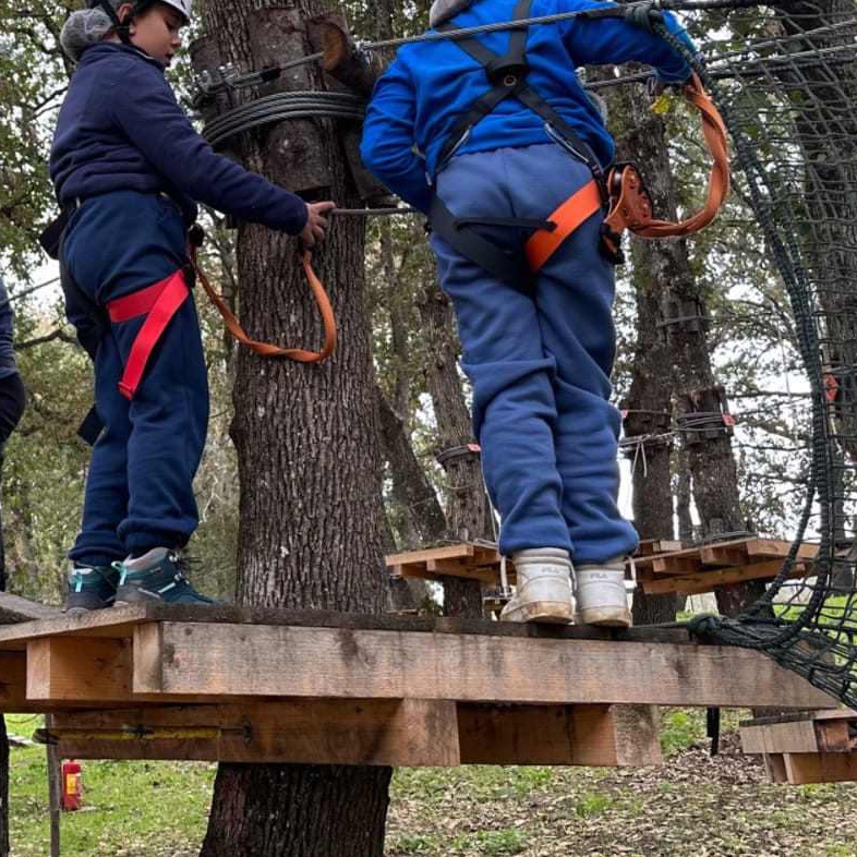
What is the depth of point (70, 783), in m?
10.98
